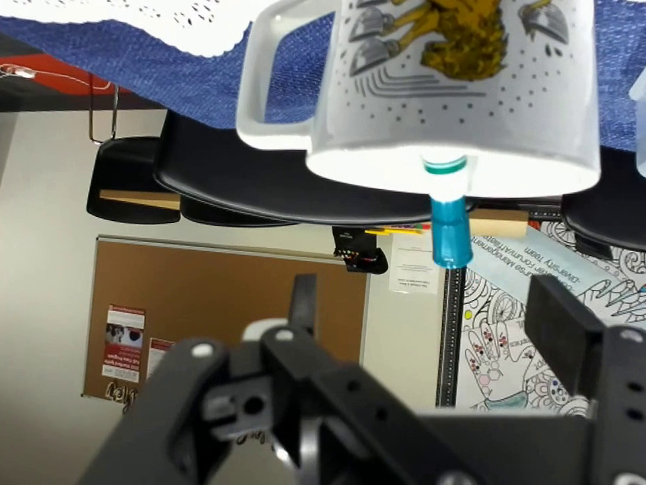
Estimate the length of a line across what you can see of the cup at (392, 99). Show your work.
True span ≈ 11.9 cm
Endpoints: (239, 99), (597, 99)
Span in the image = 597 - 239 = 358 px
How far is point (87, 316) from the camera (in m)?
2.959
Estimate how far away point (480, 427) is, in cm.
9.2
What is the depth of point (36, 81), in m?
2.741
